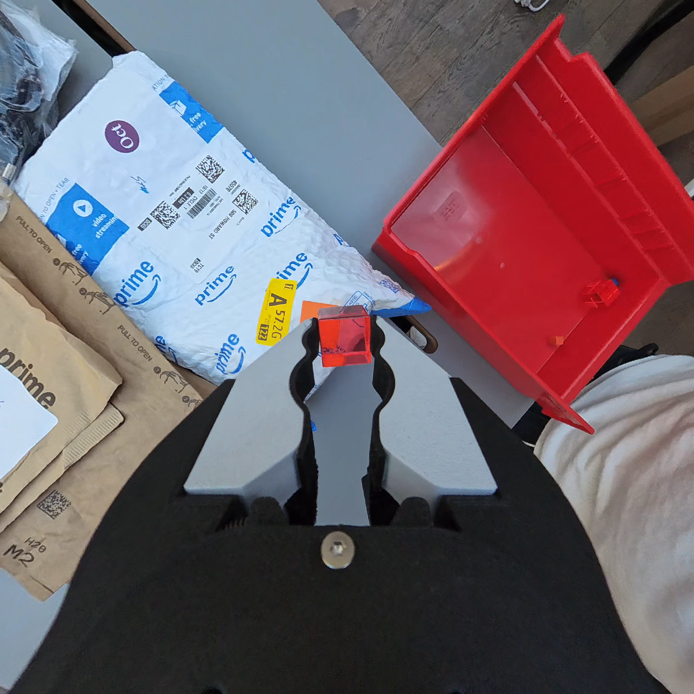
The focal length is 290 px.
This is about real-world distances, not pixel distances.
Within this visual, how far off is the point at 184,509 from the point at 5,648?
1.664 ft

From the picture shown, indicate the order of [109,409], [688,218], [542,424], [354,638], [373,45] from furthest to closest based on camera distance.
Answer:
[373,45] > [542,424] > [688,218] > [109,409] > [354,638]

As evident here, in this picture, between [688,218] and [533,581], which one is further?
[688,218]

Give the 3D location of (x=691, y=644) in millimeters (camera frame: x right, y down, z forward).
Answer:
(280, 242, 237)

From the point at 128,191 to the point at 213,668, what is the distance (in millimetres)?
327

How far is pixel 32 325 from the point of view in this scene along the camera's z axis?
229 millimetres

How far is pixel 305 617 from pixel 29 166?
14.66 inches

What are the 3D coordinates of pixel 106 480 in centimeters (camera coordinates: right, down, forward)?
(-20.3, 11.3, 24.6)

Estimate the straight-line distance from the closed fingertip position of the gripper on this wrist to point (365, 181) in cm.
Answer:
23.1

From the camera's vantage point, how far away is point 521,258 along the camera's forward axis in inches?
13.84

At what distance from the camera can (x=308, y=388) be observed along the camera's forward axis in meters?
0.108

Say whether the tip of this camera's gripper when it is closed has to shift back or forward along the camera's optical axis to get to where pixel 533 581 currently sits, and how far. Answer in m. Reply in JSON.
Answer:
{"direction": "back", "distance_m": 0.104}

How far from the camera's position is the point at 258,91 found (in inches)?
11.29

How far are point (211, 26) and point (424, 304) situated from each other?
1.078ft

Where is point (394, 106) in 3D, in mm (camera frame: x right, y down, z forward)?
(51, -255, 309)

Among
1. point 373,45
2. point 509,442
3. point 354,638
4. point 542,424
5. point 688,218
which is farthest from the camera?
point 373,45

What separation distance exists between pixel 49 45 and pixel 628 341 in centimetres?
203.5

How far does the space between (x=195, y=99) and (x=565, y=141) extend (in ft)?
1.187

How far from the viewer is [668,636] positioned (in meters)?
0.252

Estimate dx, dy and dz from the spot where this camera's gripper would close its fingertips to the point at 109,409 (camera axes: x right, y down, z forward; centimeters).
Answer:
(-19.5, 6.6, 8.7)

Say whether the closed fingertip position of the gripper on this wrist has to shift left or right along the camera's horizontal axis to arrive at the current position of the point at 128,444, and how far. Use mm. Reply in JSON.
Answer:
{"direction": "left", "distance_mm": 183}

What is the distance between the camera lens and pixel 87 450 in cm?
23.4

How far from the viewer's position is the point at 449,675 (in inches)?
1.50

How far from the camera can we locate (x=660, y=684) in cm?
26.5

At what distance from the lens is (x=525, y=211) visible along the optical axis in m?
0.345

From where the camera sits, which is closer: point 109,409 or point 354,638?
point 354,638

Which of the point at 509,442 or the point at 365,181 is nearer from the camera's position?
the point at 509,442
